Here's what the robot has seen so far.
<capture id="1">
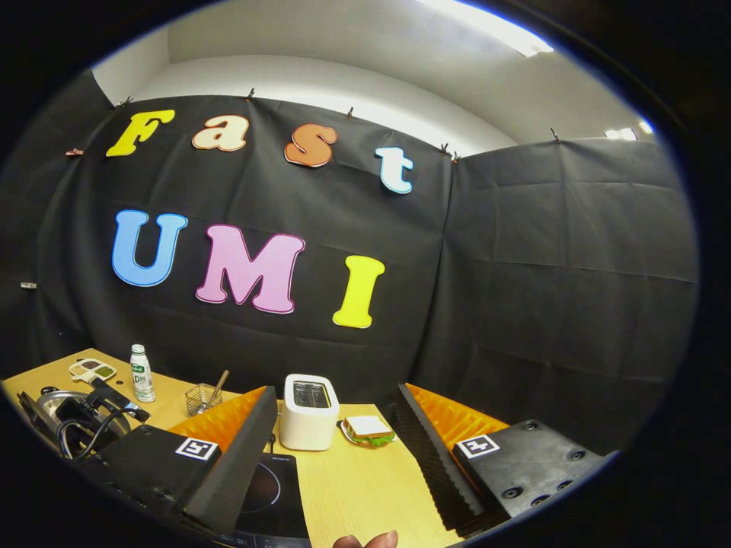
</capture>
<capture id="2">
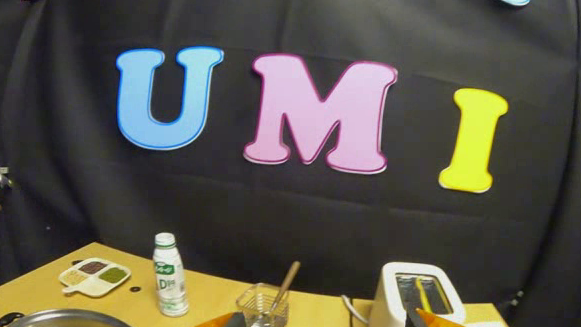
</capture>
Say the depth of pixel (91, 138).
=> about 840 millimetres
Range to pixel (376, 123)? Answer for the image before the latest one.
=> about 1155 millimetres
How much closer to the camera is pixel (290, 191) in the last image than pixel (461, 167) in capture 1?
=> 349 millimetres
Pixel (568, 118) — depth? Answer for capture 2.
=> about 734 millimetres
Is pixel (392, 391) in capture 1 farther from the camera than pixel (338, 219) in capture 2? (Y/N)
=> Y
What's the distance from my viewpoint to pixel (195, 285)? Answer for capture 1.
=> about 759 millimetres
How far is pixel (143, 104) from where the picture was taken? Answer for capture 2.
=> about 852 millimetres
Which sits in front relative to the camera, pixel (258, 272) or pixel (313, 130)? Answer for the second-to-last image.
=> pixel (258, 272)
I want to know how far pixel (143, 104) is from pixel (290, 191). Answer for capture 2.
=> about 512 millimetres
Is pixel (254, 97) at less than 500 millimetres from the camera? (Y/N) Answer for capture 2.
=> N
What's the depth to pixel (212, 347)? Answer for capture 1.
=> about 765 millimetres
